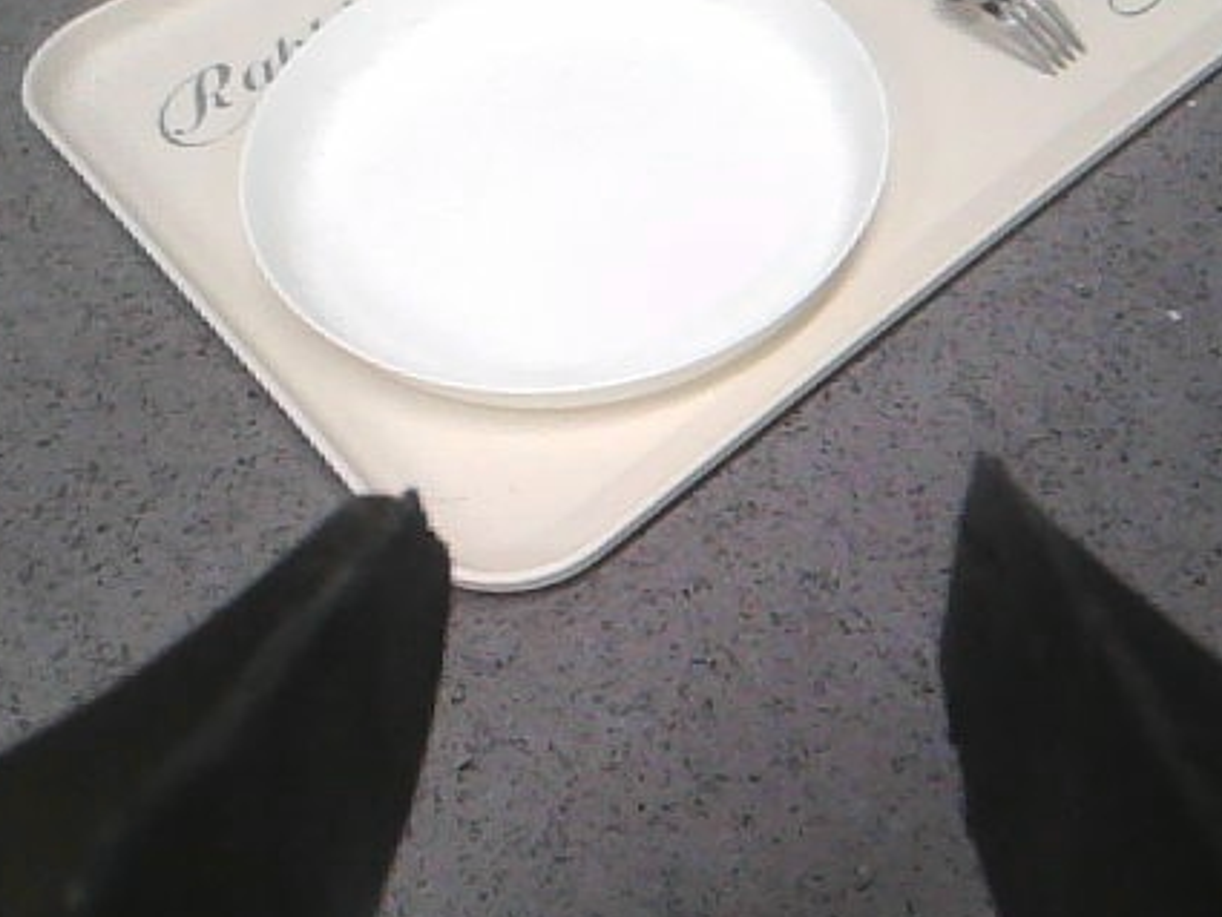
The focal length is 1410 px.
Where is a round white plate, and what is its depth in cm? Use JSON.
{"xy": [562, 165], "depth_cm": 41.4}
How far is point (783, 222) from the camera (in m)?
0.39
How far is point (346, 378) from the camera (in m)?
0.37
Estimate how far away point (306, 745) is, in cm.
8.9
